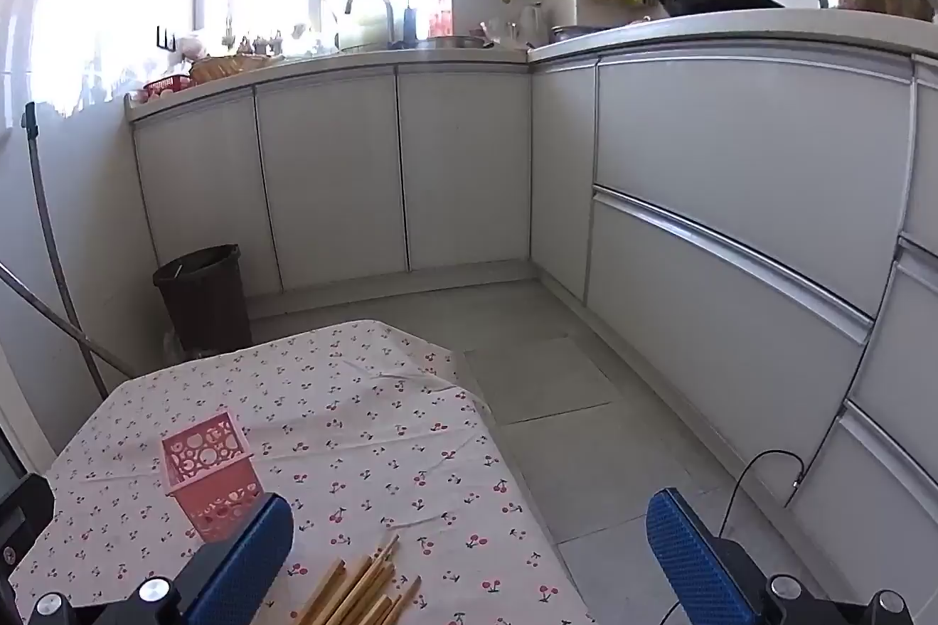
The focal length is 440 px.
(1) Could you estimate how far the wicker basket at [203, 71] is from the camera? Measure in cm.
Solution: 90 cm.
